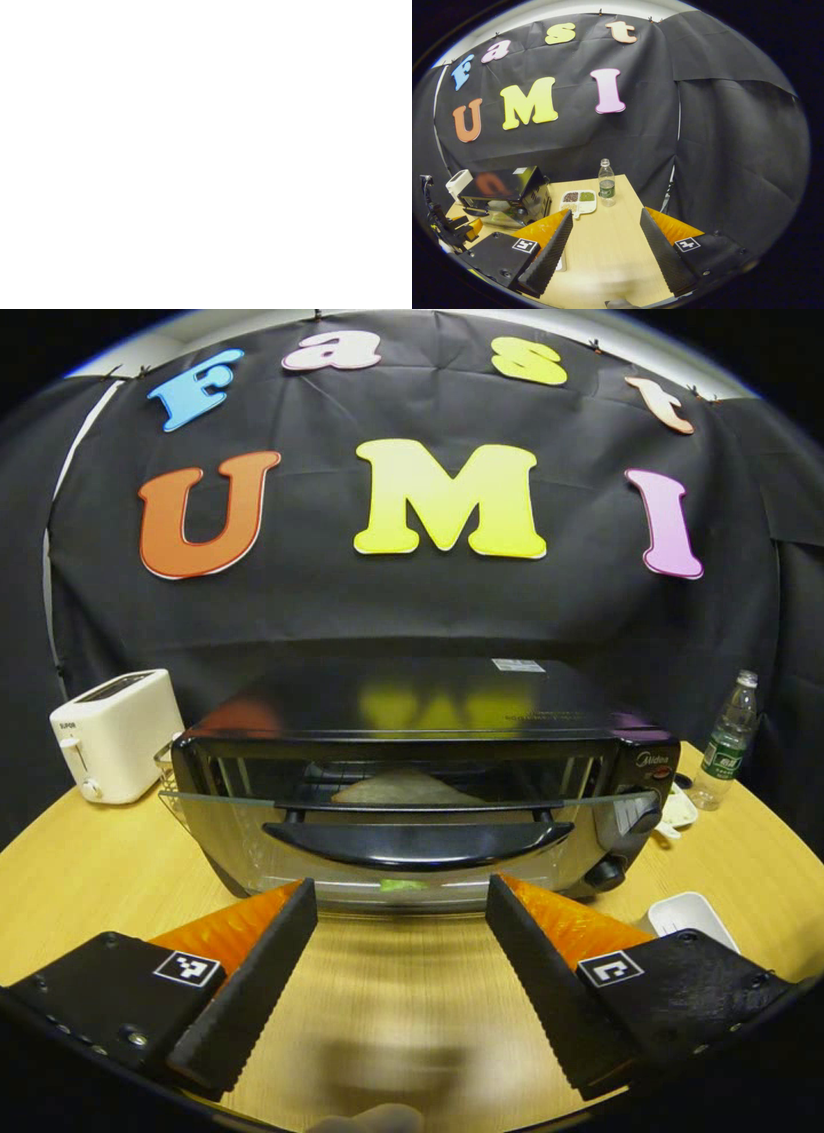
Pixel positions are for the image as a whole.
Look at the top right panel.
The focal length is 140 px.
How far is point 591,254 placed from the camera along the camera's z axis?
12.00 inches

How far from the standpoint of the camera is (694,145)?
2.436 feet

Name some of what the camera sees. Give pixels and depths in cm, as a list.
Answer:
- oven (505, 197): 28.2 cm

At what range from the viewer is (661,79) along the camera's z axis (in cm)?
72.3

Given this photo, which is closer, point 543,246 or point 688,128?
point 543,246

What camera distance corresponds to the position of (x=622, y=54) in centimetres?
61.6

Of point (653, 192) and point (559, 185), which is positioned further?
point (653, 192)

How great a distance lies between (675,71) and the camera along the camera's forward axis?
0.686m

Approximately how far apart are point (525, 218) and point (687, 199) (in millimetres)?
948

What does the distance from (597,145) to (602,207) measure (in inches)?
16.10

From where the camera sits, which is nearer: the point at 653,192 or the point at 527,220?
the point at 527,220

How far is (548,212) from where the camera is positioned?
471 millimetres

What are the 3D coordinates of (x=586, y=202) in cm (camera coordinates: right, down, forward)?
(-12.9, 23.1, 53.9)

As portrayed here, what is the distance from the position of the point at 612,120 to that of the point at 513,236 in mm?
761

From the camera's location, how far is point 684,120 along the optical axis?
787 mm

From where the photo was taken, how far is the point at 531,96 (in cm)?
59.9

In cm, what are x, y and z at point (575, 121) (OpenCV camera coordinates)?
(-23.0, -20.6, 71.4)

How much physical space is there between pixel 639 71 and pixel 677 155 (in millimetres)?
683
